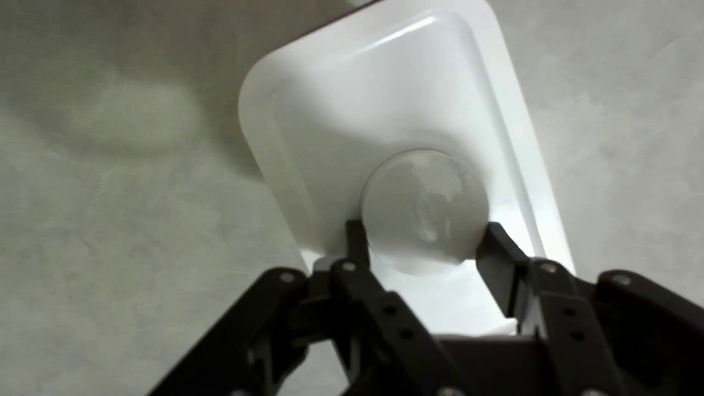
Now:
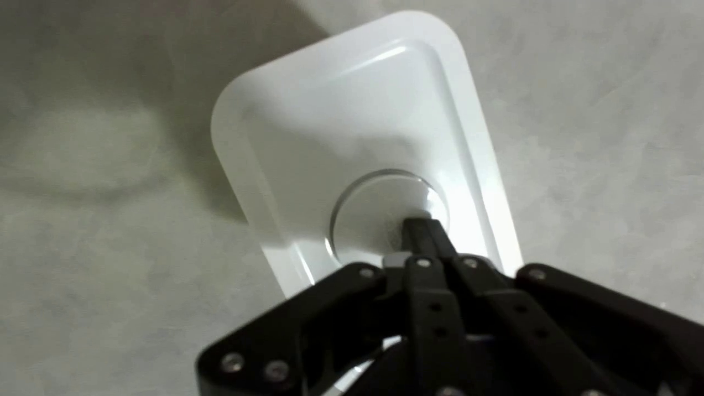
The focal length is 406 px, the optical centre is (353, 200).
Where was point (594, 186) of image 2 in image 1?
[650, 143]
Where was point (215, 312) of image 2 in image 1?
[275, 260]
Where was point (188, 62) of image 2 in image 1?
[249, 30]
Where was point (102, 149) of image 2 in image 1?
[177, 112]
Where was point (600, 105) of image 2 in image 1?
[660, 57]
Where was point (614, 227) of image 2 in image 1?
[672, 186]
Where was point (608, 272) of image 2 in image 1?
[663, 234]
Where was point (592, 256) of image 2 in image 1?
[646, 217]
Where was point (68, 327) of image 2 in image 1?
[153, 269]
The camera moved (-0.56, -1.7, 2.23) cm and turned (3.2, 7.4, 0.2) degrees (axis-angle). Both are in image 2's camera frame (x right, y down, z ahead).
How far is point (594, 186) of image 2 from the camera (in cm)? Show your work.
Same point in image 1: (650, 143)
Lens distortion: small
With the camera's turn undone = (650, 143) rotated by (-3.2, -7.4, -0.2) degrees = (574, 169)
Shift in x = 574 - 594 = -20 px
Pixels from centre = 574 - 353 = 221 px
Depth = (focal length · move right - pixels from centre · move ahead) / shift = (406 · (-0.56) - 221 · 2.23) / (-20) = (-227.36 - 492.83) / (-20) = -720.19 / (-20) = 36.0 cm
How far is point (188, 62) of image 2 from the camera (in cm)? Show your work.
Same point in image 1: (249, 30)
Lens distortion: small
With the camera's turn undone = (249, 30) rotated by (-3.2, -7.4, -0.2) degrees = (193, 50)
Shift in y = 50 - 62 = -12 px
Pixels from centre = 50 - 200 = -150 px
Depth = (focal length · move down - pixels from centre · move ahead) / shift = (406 · (-1.7) - (-150) · 2.23) / (-12) = (-690.2 - (-334.5)) / (-12) = -355.7 / (-12) = 29.6 cm
